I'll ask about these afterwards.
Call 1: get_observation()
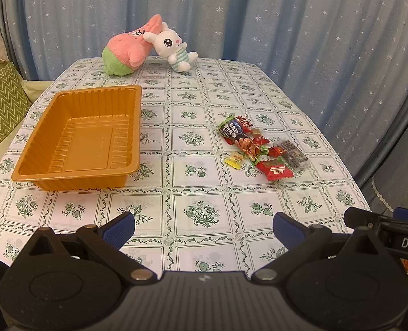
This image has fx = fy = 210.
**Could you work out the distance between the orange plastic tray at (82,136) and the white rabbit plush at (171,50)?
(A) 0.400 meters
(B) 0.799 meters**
(A) 0.400 meters

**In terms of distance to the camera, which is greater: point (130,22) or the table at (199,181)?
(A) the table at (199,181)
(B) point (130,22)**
(B) point (130,22)

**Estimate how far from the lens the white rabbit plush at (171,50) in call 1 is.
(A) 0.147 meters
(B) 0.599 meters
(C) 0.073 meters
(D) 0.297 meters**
(B) 0.599 meters

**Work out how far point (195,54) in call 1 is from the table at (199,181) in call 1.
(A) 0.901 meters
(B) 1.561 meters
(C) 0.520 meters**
(C) 0.520 meters

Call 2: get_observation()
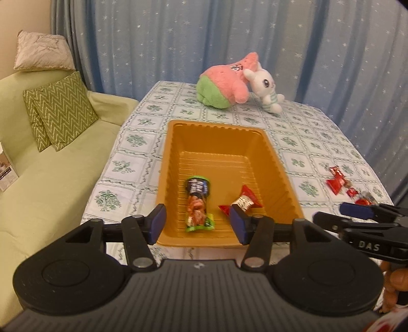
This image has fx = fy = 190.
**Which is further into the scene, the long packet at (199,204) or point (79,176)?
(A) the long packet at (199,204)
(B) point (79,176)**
(B) point (79,176)

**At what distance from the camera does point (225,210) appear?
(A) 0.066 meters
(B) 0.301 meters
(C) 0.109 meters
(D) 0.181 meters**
(B) 0.301 meters

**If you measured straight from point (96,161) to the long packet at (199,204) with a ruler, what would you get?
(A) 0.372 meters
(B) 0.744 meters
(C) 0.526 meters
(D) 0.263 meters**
(B) 0.744 meters

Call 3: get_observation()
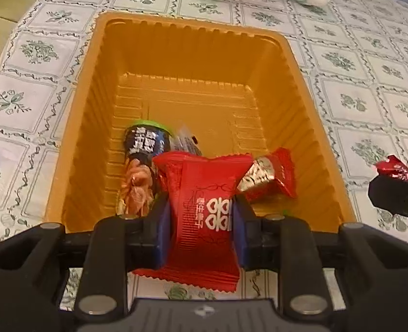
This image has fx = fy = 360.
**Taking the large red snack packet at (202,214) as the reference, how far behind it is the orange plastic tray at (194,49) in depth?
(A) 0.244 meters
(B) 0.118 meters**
(A) 0.244 meters

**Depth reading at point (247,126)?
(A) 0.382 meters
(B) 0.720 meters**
(A) 0.382 meters

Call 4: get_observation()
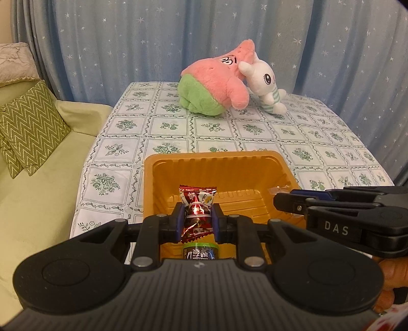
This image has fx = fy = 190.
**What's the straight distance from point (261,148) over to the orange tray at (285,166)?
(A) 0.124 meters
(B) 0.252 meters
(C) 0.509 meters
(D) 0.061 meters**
(A) 0.124 meters

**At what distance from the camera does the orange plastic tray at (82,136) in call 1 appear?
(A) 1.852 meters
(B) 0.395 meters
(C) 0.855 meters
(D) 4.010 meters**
(B) 0.395 meters

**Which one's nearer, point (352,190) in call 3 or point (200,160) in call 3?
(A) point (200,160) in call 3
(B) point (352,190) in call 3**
(A) point (200,160) in call 3

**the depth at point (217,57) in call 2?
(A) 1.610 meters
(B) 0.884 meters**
(B) 0.884 meters

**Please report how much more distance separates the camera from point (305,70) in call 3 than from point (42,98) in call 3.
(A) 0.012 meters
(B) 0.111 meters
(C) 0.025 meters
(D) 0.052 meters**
(B) 0.111 meters

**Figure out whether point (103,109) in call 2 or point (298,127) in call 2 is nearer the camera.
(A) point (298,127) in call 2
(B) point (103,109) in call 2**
(A) point (298,127) in call 2

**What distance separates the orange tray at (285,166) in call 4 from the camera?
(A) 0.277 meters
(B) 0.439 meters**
(A) 0.277 meters

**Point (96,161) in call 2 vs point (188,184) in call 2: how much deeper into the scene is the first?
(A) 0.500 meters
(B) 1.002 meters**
(A) 0.500 meters

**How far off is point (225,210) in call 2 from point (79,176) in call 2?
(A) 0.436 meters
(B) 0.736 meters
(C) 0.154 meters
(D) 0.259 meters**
(B) 0.736 meters

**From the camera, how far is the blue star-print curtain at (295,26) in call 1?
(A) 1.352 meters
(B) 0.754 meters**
(B) 0.754 meters

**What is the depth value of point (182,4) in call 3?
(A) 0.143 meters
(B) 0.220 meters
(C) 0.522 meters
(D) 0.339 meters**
(C) 0.522 meters

